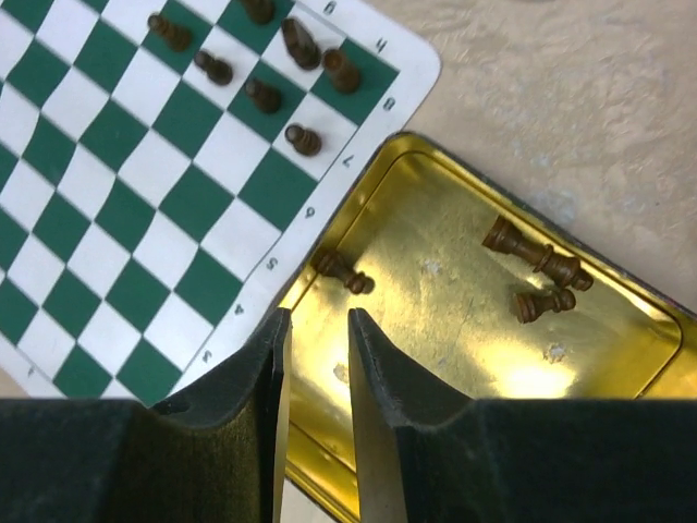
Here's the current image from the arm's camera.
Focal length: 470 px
(1) Which one is farther, camera-wise: the point at (3, 128) or the gold tin near (506, 371)?
Solution: the point at (3, 128)
(2) Which one is farther, camera-wise: the point at (217, 197) or the point at (628, 119)?
Solution: the point at (217, 197)
(3) For this image, determine the depth of the dark pawn near (341, 272). Answer in cm.
Solution: 26.6cm
(4) what depth is the point at (635, 287) at
Answer in cm.
Solution: 23.8cm
(5) How far apart, point to point, are the gold tin near (506, 371) and the dark pawn near (341, 272) in cm?
Solution: 10.3cm
(6) Between the point at (269, 211) and the point at (320, 114), what's the distance in cm?
Solution: 6.3cm
(7) Is the point at (269, 211) nearer than 50cm to the camera or not? True or false?
Solution: true
(8) Are the camera and the point at (320, 114) separated by more than 44cm? True or false?
Solution: false
